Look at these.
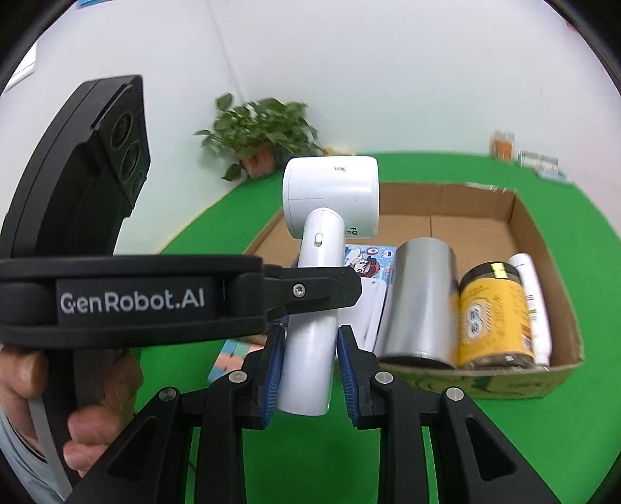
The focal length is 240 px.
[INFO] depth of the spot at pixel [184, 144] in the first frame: 28.4 inches
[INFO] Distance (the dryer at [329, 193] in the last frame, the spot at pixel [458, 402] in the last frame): 4.8 inches
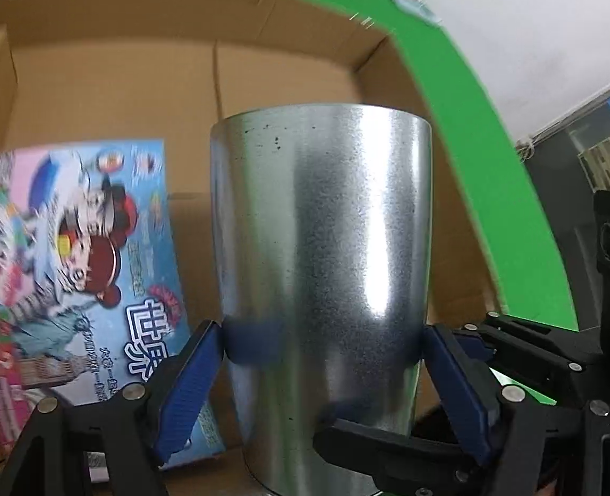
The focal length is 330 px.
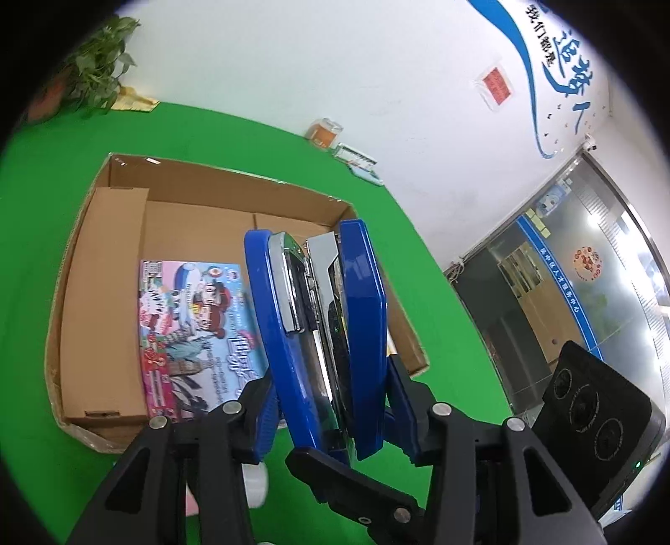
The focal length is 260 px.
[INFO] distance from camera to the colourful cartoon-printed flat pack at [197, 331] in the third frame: 8.9 inches
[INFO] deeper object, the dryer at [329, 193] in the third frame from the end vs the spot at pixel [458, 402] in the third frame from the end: the dryer at [329, 193] in the third frame from the end
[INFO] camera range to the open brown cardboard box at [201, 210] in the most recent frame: 14.1 inches
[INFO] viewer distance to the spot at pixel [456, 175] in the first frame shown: 23.0 inches
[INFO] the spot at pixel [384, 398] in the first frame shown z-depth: 2.8 inches
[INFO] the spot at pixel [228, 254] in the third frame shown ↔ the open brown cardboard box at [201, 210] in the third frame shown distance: 3.7 inches
